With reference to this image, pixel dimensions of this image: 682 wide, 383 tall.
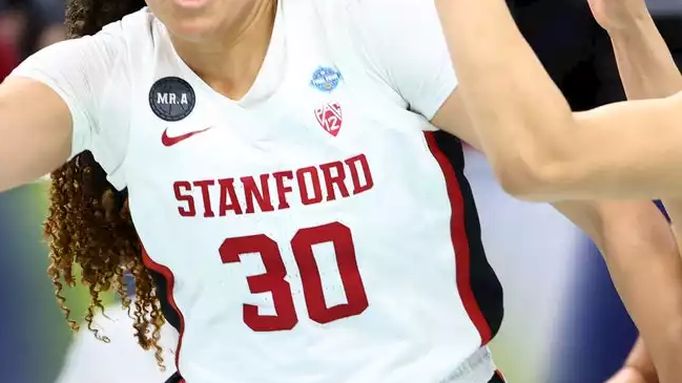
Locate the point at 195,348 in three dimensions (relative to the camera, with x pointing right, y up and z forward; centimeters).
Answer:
(-28, -30, 689)

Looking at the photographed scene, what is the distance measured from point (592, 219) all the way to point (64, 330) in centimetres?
438

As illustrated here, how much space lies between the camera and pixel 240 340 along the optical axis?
674 cm

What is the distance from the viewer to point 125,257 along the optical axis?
7.70 m

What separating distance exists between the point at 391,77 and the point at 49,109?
0.65m

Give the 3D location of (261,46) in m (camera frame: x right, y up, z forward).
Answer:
(-0.16, 0.29, 6.99)

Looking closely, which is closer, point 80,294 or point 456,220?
point 456,220

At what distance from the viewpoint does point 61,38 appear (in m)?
12.6

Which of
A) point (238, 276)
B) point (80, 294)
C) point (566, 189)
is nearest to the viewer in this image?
point (566, 189)

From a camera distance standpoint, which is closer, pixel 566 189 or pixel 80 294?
pixel 566 189

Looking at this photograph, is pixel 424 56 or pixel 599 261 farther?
pixel 599 261

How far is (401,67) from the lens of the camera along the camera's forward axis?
6.75 m

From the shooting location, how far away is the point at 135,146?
6.83 metres

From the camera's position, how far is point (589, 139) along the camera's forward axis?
5.60m

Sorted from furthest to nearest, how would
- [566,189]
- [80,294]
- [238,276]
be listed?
[80,294], [238,276], [566,189]

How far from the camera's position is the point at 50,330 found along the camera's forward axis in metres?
11.3

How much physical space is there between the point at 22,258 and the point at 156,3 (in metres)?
4.65

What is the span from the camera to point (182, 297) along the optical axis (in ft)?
22.5

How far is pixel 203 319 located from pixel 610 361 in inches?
189

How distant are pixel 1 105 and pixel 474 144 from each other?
92 centimetres

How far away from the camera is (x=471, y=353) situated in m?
6.88

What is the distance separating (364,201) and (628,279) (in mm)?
675

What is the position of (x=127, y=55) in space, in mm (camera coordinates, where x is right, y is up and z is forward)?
(-422, 270, 7031)
